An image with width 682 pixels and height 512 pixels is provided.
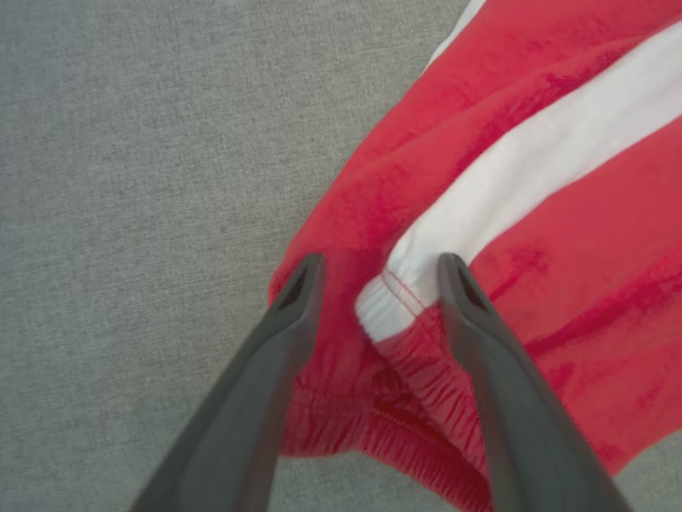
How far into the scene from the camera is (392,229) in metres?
0.12

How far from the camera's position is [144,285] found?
14.7 centimetres

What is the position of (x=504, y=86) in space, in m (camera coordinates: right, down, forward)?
(0.066, -0.069, 0.132)

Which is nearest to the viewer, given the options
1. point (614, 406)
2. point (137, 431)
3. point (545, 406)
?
point (545, 406)

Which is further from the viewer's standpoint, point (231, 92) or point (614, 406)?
point (231, 92)

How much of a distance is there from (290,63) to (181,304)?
0.364 feet

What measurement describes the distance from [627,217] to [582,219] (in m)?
0.02

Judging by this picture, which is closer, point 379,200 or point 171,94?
point 379,200

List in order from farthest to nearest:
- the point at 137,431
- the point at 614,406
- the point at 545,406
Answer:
1. the point at 137,431
2. the point at 614,406
3. the point at 545,406

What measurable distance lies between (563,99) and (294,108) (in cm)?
10.6

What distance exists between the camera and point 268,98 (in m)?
0.15

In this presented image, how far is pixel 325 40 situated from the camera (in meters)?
0.15

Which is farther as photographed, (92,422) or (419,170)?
(92,422)

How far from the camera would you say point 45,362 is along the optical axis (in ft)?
0.49

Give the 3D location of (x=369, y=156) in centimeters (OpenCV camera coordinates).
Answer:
(1.1, -3.9, 13.4)

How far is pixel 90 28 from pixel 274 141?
0.329 ft

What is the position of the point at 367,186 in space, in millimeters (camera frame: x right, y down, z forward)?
(10, -26, 128)

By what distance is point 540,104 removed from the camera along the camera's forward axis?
0.13m

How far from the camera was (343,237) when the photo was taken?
0.12 meters

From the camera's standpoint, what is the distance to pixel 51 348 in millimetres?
149

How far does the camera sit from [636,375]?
0.12 m

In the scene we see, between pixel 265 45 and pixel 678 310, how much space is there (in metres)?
0.20

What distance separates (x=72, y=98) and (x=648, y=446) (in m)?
0.28
